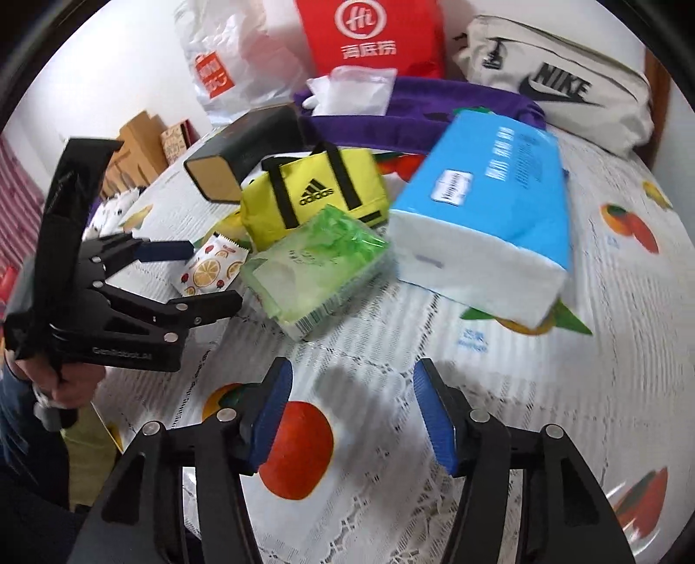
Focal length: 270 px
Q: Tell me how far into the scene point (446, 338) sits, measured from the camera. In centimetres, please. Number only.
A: 13.4
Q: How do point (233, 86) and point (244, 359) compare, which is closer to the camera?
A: point (244, 359)
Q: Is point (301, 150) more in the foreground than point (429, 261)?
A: no
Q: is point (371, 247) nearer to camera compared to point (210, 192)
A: yes
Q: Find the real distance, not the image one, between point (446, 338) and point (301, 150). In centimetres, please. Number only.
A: 26.6
